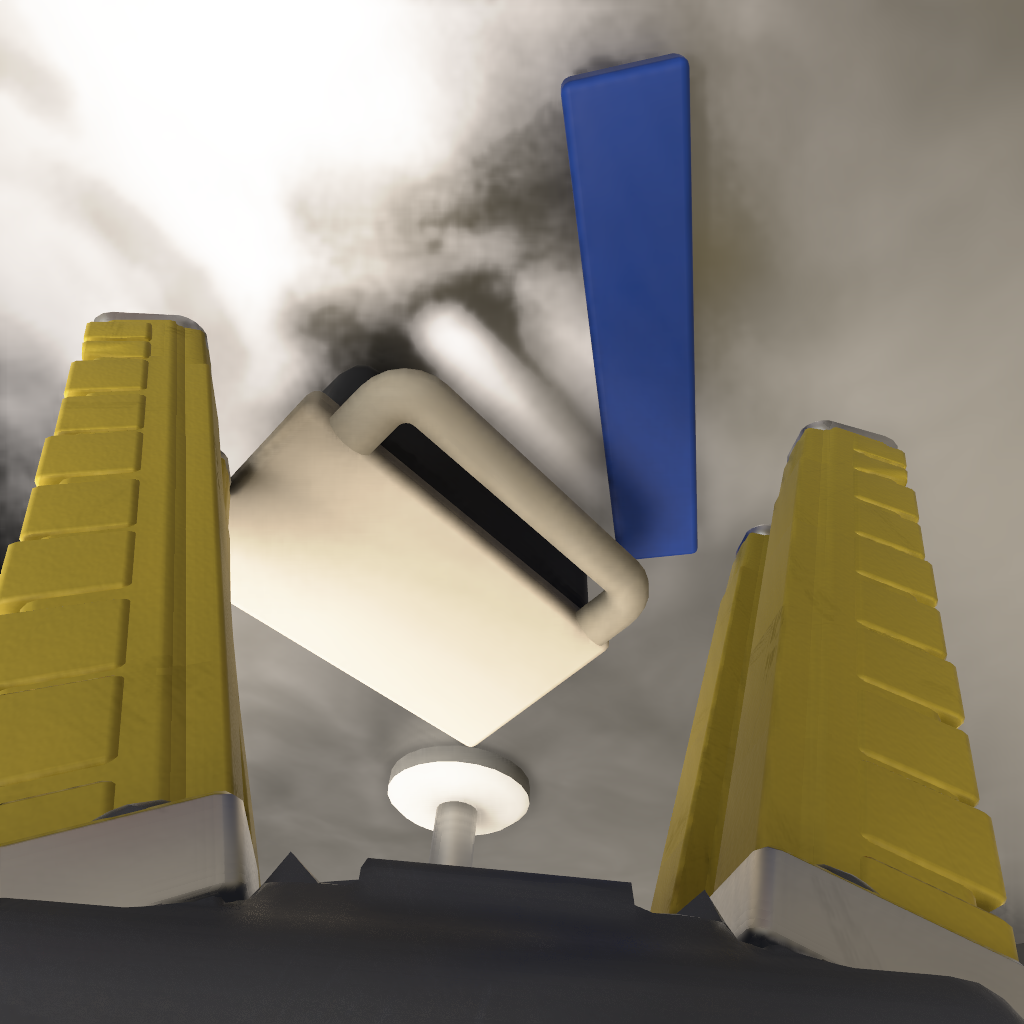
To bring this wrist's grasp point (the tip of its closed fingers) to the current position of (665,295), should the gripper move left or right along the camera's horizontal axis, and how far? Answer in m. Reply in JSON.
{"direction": "right", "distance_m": 0.038}

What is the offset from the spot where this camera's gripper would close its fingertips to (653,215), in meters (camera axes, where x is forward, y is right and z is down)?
(-0.008, 0.033, -0.051)

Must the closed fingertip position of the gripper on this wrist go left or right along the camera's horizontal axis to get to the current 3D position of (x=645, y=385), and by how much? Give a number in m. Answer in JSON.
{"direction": "right", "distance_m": 0.036}

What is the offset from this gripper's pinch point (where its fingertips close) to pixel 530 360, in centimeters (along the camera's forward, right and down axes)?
(2.8, 0.7, -2.8)

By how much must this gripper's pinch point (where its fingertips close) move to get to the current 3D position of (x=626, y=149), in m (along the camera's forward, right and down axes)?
(-0.015, 0.026, -0.061)

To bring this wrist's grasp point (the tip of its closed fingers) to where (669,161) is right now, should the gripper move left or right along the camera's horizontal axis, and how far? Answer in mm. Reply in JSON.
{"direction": "right", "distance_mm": 35}

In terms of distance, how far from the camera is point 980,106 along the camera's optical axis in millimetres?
133

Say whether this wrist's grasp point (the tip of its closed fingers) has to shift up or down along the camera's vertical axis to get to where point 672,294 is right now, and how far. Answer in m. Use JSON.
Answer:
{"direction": "up", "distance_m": 0.037}

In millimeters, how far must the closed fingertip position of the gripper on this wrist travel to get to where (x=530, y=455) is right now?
49

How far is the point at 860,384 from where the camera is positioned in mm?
174

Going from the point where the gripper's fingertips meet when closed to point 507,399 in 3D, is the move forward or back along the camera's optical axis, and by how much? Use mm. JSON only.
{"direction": "forward", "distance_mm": 36}

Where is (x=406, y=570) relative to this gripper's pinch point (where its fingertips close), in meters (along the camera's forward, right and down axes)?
(0.020, -0.025, 0.029)

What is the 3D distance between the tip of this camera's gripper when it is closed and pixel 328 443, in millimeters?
40

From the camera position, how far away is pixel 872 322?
0.163m

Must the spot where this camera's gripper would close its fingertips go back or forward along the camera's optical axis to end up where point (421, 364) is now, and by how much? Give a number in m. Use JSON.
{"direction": "forward", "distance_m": 0.031}

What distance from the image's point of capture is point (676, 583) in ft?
0.737

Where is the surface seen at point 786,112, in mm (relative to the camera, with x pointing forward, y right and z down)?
(136, 58, -85)

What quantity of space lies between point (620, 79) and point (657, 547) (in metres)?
0.123

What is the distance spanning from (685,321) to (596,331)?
2.1 centimetres

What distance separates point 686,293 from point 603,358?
2.4 cm
